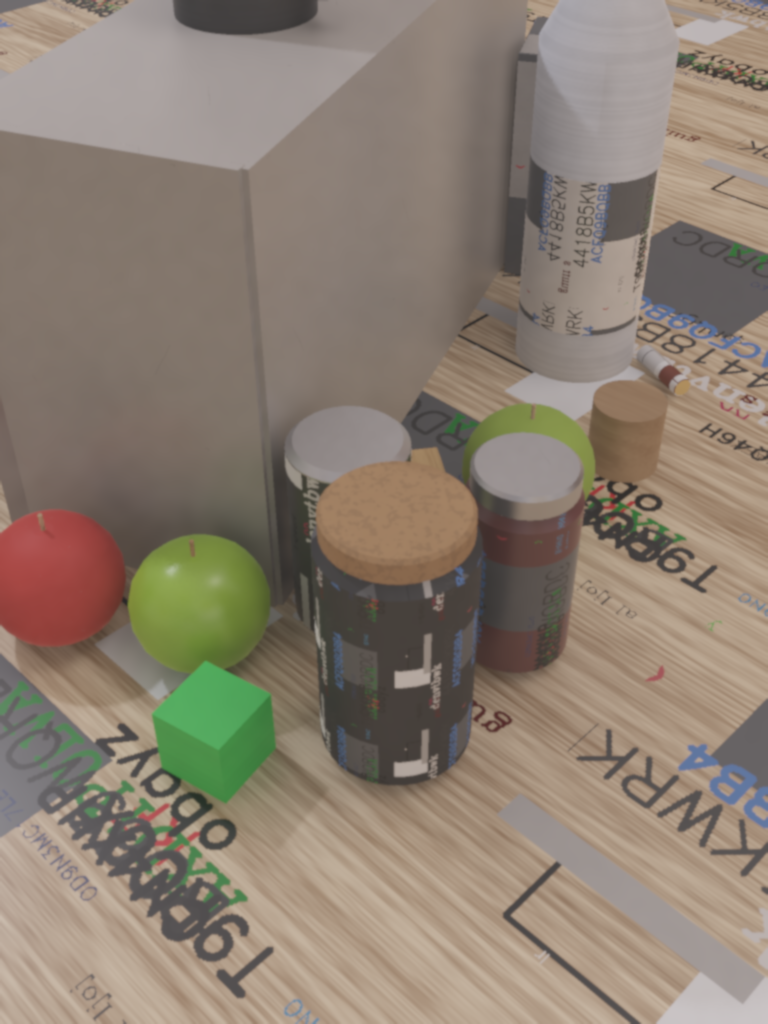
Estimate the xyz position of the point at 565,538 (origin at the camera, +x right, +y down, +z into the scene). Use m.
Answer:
(0.091, 0.013, 0.610)

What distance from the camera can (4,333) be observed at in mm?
656

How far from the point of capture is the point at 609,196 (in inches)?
31.32

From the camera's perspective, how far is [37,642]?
2.172 feet

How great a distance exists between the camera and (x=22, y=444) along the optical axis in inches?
27.81

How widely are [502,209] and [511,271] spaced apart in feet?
0.180

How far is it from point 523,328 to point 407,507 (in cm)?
38.6

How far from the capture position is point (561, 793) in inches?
23.99

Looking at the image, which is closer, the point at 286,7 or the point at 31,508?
the point at 286,7

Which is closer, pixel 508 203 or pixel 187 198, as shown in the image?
pixel 187 198

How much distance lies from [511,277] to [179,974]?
2.123 ft

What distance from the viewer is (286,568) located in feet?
2.310

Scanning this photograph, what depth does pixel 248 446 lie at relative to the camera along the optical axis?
2.099 ft

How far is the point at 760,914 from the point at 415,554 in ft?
0.763

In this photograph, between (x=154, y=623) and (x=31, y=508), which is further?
(x=31, y=508)

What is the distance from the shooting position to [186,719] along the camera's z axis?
59.3 centimetres

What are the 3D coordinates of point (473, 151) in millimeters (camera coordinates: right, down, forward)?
(63, -255, 864)

